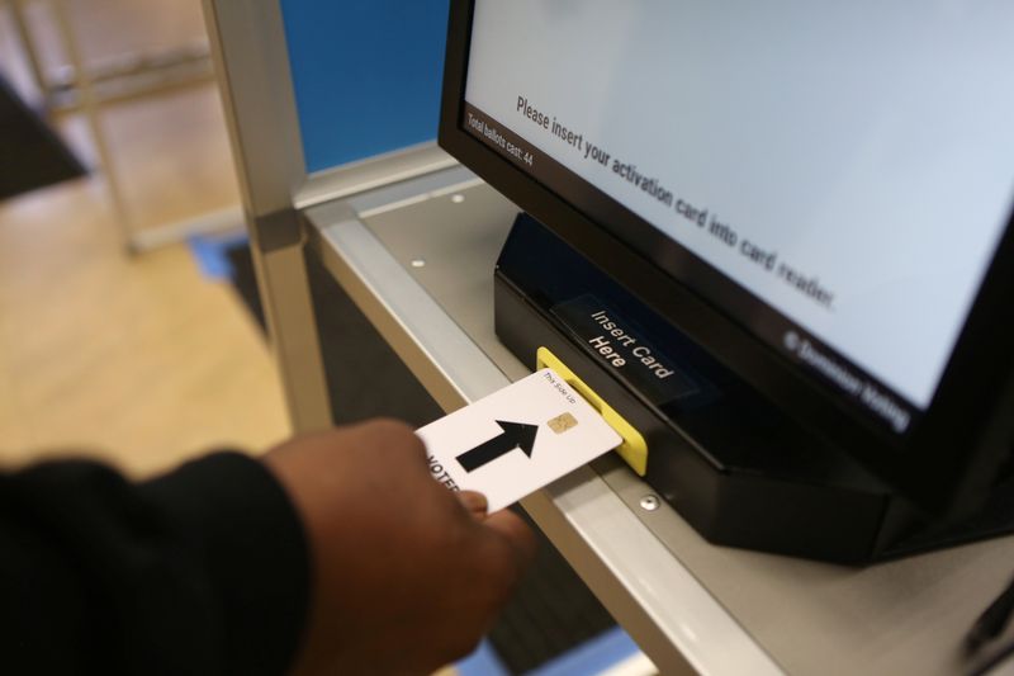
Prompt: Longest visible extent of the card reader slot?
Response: My estimate is 2.4 in.

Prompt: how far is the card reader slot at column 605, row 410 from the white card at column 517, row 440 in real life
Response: They're about 1.4 in apart.

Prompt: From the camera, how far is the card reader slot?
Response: Roughly 21.2 in from the viewpoint.

